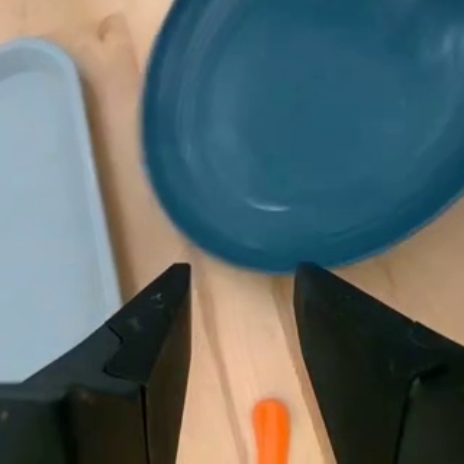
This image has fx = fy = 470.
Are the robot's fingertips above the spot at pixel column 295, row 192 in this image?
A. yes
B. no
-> B
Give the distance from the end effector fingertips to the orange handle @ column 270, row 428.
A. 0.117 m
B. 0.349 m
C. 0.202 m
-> C
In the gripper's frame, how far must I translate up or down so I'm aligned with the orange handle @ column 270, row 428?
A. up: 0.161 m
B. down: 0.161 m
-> B
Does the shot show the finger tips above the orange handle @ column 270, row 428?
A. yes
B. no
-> A
